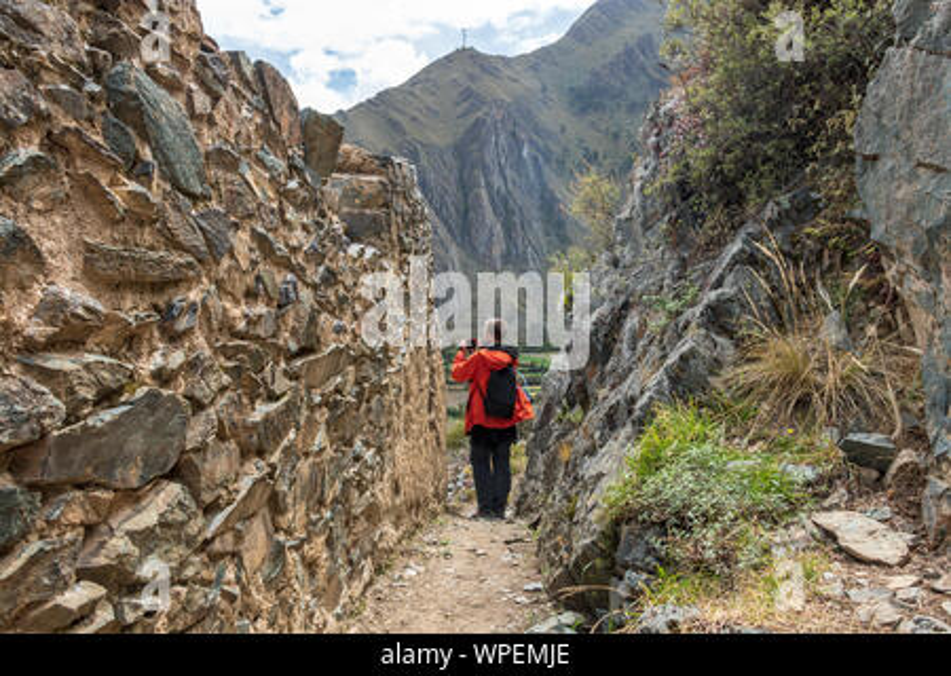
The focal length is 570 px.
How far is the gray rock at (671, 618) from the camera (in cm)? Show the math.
Opposite edges: (639, 618), (698, 618)
True size: about 20.9 cm
Apparent size = 698 - 639 = 59 px
Distance from the camera = focal length * true size / apparent size = 570 * 20.9 / 59 = 201.9 cm
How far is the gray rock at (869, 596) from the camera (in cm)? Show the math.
Opposite edges: (847, 596), (891, 594)
True size: about 15.6 cm
Apparent size = sqrt((891 - 847)^2 + (596 - 594)^2) = 44 px
Distance from the camera = focal length * true size / apparent size = 570 * 15.6 / 44 = 202.1 cm
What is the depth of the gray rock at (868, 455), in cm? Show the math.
Opposite edges: (840, 441), (895, 457)
True size: about 27.5 cm
Apparent size = sqrt((895 - 840)^2 + (457 - 441)^2) = 57 px
Distance from the camera = focal length * true size / apparent size = 570 * 27.5 / 57 = 275.0 cm
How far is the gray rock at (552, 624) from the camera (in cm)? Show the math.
Opposite edges: (527, 628), (586, 628)
True size: about 31.7 cm
Apparent size = 586 - 527 = 59 px
Distance from the camera = focal length * true size / apparent size = 570 * 31.7 / 59 = 306.3 cm
